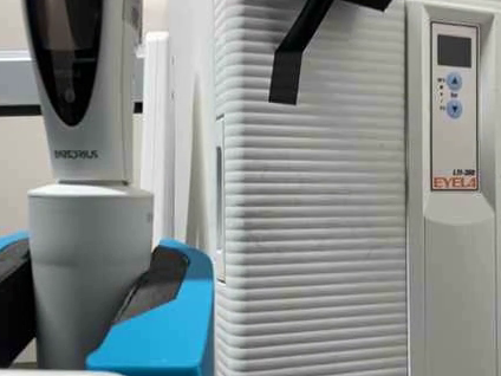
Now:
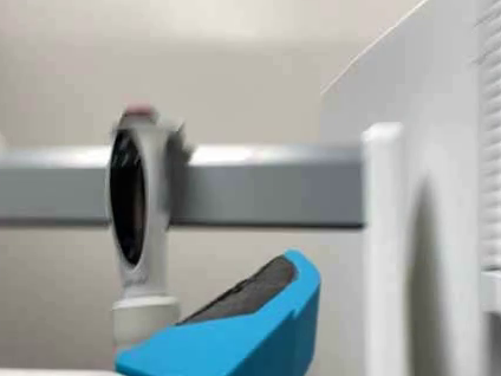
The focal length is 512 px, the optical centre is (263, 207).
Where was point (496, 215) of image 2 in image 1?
[218, 80]
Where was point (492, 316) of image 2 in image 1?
[217, 149]
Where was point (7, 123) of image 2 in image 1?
out of view
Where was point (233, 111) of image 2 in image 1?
hidden
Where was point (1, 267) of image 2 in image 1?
out of view
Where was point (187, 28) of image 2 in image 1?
out of view
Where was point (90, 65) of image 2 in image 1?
out of view
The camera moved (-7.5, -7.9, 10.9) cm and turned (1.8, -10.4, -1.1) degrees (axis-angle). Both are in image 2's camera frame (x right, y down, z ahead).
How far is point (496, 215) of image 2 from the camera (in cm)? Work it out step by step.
Match in image 1: (218, 80)
Lens distortion: small
Corrected for the turn = (218, 80) rotated by (-1.8, 10.4, 1.1) degrees = (313, 97)
Shift in x = 313 − 496 = -183 px
Pixels from centre = 313 − 263 = 50 px
Depth = (focal length × move right − pixels from centre × move ahead) ÷ shift = (512 × (-7.5) − 50 × 10.9) ÷ (-183) = (-3840 − 545) ÷ (-183) = -4385 ÷ (-183) = 24.0 cm
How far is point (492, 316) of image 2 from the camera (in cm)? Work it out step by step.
Match in image 1: (217, 149)
Lens distortion: small
Corrected for the turn = (217, 149) rotated by (-1.8, 10.4, 1.1) degrees = (311, 165)
Shift in x = 311 − 492 = -181 px
Pixels from centre = 311 − 263 = 48 px
Depth = (focal length × move right − pixels from centre × move ahead) ÷ shift = (512 × (-7.5) − 48 × 10.9) ÷ (-181) = (-3840 − 523.2) ÷ (-181) = -4363.2 ÷ (-181) = 24.1 cm
